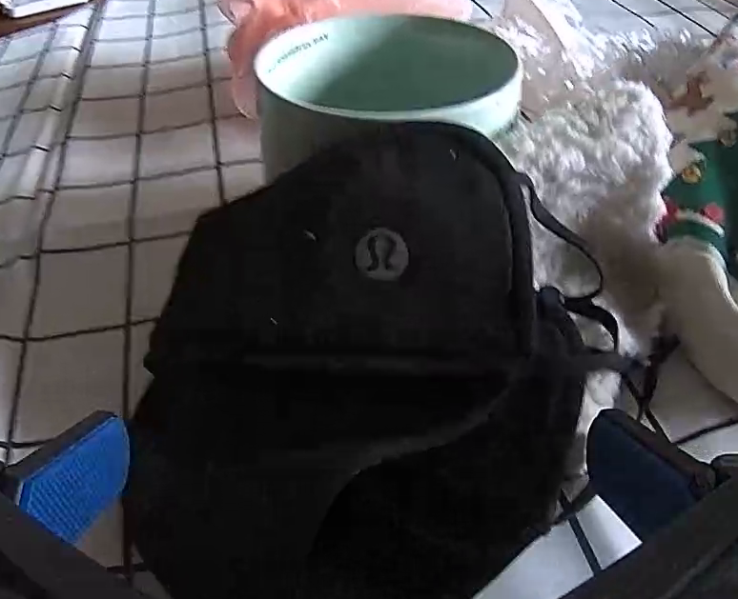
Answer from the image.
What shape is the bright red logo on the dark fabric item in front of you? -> The logo is grey, and round.
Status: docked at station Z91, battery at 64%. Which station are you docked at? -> Station Z91.
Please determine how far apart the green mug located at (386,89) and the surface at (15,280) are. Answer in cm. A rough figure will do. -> Somewhere around 16 cm.
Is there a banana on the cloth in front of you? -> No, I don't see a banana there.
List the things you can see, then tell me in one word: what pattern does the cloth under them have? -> Grid
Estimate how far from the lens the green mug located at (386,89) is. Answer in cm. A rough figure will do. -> Approximately 25 cm.
